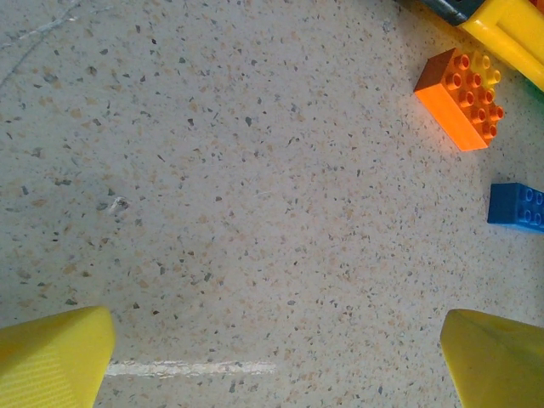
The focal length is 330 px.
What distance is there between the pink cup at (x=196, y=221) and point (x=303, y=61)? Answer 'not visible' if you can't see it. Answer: not visible
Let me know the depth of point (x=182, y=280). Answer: 141 millimetres
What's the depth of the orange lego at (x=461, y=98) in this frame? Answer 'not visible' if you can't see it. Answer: 206 millimetres
